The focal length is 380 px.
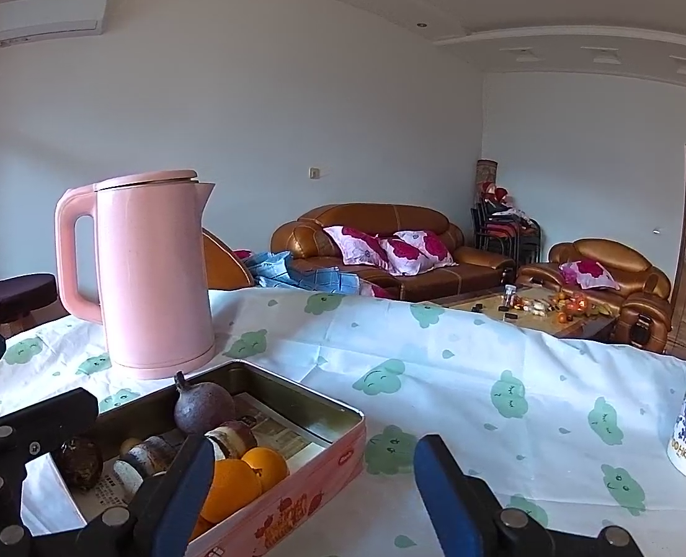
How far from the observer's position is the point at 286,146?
9.334ft

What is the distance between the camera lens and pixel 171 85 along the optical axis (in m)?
2.189

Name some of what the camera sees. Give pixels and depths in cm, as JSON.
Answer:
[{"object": "green-patterned tablecloth", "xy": [432, 386], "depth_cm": 39.3}]

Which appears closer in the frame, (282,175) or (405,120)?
(282,175)

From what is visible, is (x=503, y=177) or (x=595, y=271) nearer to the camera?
(x=595, y=271)

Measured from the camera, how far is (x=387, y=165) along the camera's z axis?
139.14 inches

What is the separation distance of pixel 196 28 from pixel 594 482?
3067mm

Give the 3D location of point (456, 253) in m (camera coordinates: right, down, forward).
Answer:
(1.079, -0.255, 3.537)

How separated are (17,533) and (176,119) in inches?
106.86

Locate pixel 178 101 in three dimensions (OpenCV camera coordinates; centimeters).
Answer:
(-108.0, -126.4, 224.7)

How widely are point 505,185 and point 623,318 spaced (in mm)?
2380

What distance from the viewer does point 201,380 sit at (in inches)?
12.16

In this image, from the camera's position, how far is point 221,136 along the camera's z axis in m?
2.501

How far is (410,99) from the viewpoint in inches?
141.99

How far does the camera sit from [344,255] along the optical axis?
99.15 inches

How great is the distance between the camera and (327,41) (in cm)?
289.1

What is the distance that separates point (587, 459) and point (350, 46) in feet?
11.837

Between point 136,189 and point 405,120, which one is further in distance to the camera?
point 405,120
